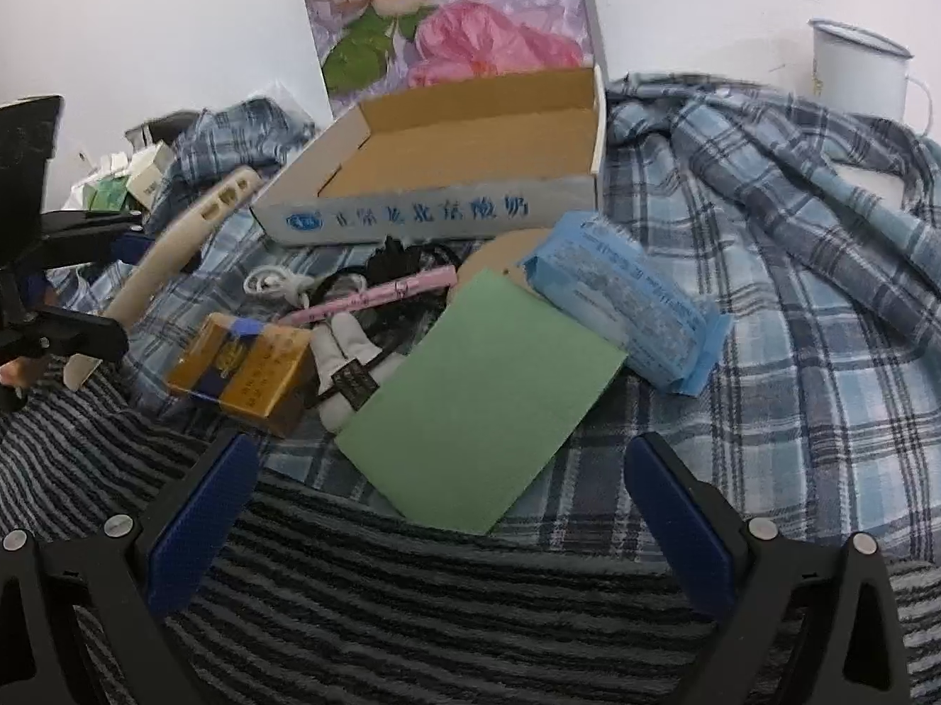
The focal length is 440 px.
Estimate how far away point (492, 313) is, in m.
0.164
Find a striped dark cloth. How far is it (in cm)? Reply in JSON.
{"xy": [338, 625], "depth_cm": 11.1}
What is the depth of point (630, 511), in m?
0.123
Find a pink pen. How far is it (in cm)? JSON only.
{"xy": [444, 277], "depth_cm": 20.3}
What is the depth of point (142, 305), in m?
0.133
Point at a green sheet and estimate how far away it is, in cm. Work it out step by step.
Location: (503, 376)
Opposite edges: (414, 350), (547, 461)
Apparent size = sqrt((547 - 414)^2 + (461 - 350)^2) = 173 px
Actual size: about 6.3 cm
Depth = focal length * actual size / apparent size = 440 * 6.3 / 173 = 16.0 cm
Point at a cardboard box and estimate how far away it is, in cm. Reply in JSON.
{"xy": [488, 155], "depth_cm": 31.4}
